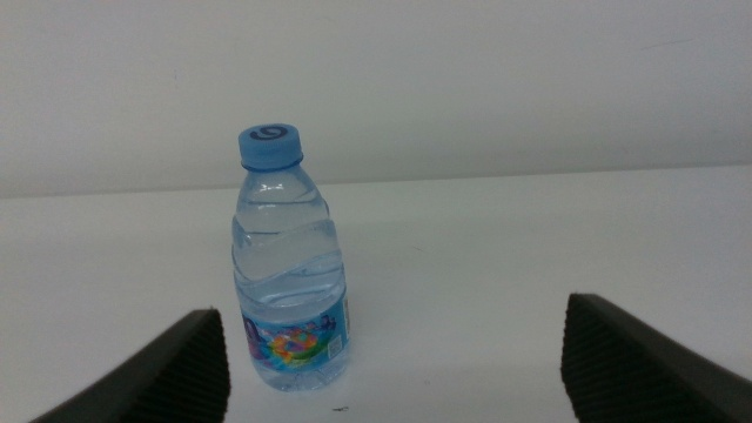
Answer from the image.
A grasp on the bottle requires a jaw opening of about 59 millimeters.
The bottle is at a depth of 289 millimeters.
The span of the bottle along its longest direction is 160 millimeters.
